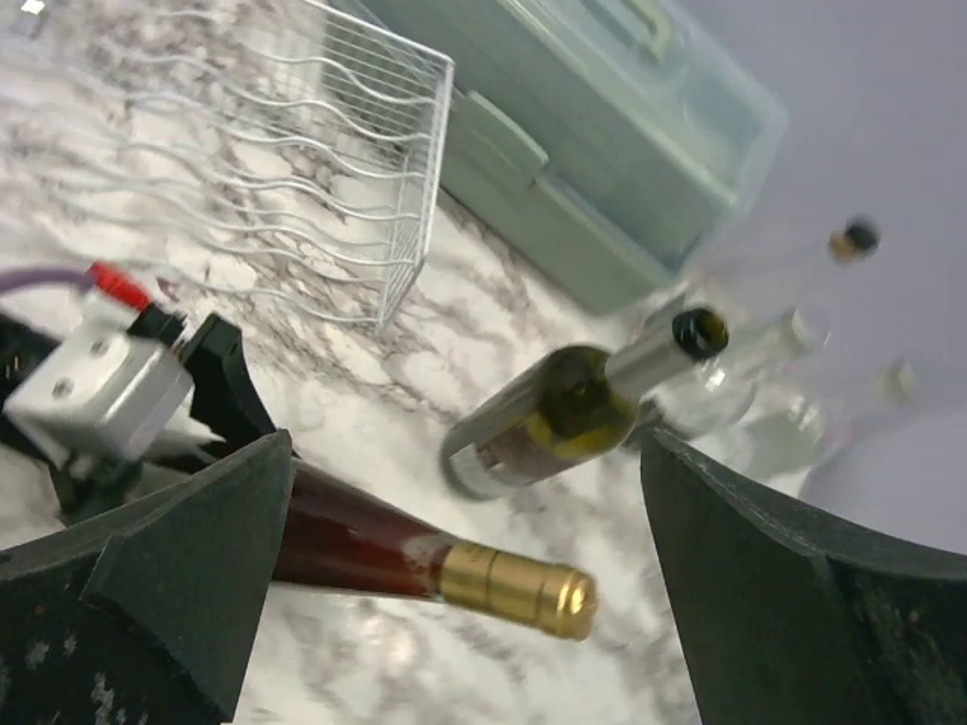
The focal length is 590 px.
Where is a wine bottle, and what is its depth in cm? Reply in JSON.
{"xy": [565, 411], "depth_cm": 36.1}
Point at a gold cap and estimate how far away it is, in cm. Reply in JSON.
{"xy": [549, 597], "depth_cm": 24.0}
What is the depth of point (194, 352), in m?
0.292
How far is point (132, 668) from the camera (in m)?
0.082
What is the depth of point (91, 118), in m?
0.500
